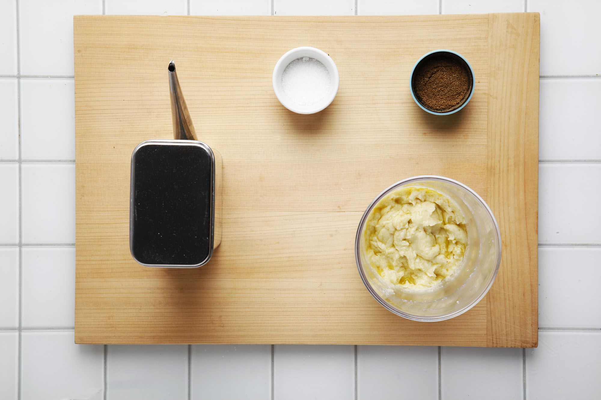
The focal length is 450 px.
* **the blue rimmed bowl @ (452, 56) camera distance:** 51.2 cm
* **range to the small white ceramic bowl @ (298, 55):** 51.8 cm
* **the small white ceramic bowl @ (298, 55) distance from the shiny metal container @ (176, 194):** 21.1 cm
* **estimated depth of the spot at (117, 275):** 54.3 cm
* **the shiny metal container z-depth:** 46.1 cm
* **distance from camera to the spot at (554, 70):** 56.2 cm
* **Euclidean the spot at (151, 109)–the blue rimmed bowl @ (452, 56):** 35.6 cm
